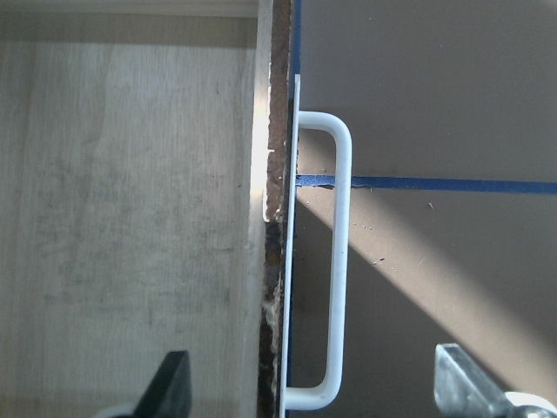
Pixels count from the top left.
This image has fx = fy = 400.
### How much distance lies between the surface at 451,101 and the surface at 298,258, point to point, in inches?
Around 7.4 in, point to point.

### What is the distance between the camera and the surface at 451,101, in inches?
I'd say 13.6 in.

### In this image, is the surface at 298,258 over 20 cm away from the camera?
yes

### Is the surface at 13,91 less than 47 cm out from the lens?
yes

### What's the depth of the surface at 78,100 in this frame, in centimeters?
Approximately 26.2 cm.

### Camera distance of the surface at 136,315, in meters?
Roughly 0.260 m.

